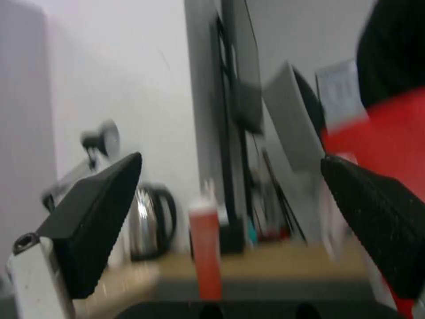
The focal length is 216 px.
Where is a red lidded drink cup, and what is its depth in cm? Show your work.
Position in the image: (205, 252)
Edges: (191, 242), (219, 240)
Apparent size = sqrt((219 - 191)^2 + (242 - 240)^2) = 28 px
Actual size: about 6.9 cm
Distance from the camera = focal length * actual size / apparent size = 216 * 6.9 / 28 = 53.2 cm
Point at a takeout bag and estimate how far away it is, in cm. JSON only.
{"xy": [389, 137], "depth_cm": 26.2}
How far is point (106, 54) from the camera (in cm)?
103.4
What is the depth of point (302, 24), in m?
2.964
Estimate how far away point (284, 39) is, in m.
3.066
